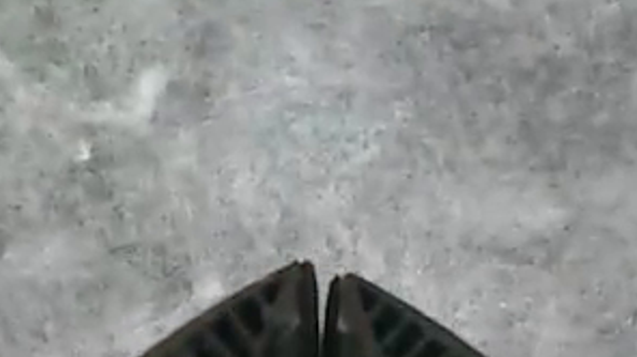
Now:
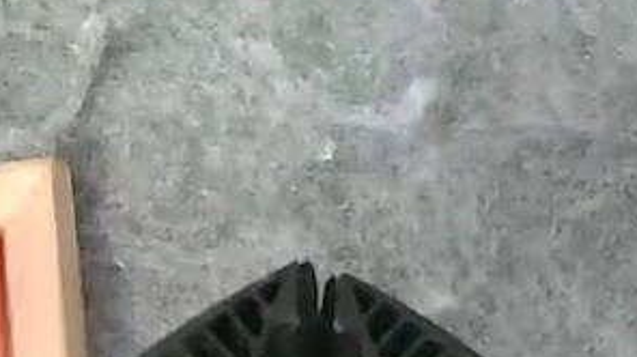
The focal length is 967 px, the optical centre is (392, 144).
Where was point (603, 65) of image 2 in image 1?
[349, 11]
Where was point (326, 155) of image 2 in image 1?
[83, 155]
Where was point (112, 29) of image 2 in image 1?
out of view
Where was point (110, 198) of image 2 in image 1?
out of view
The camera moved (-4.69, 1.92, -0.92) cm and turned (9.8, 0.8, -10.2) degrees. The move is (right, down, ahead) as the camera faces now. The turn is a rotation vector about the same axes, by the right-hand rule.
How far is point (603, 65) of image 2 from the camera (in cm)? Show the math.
Same point in image 1: (349, 11)
Lens distortion: small
Without the rotation = (349, 11) rotated by (-9.8, -0.8, 10.2) degrees = (345, 170)
Disparity in x = 345 - 603 = -258 px
Pixels from centre = 345 - 392 = -47 px
Depth = (focal length * move right - pixels from centre * move ahead) / disparity = (967 * (-4.69) - (-47) * (-0.92)) / (-258) = (-4535.23 - 43.24) / (-258) = -4578.47 / (-258) = 17.7 cm
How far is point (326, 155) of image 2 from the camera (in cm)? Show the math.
Same point in image 1: (83, 155)
Lens distortion: small
Without the rotation = (83, 155) rotated by (-9.8, -0.8, 10.2) degrees = (52, 264)
Disparity in x = 52 - 326 = -274 px
Pixels from centre = 52 - 392 = -340 px
Depth = (focal length * move right - pixels from centre * move ahead) / disparity = (967 * (-4.69) - (-340) * (-0.92)) / (-274) = (-4535.23 - 312.8) / (-274) = -4848.03 / (-274) = 17.7 cm
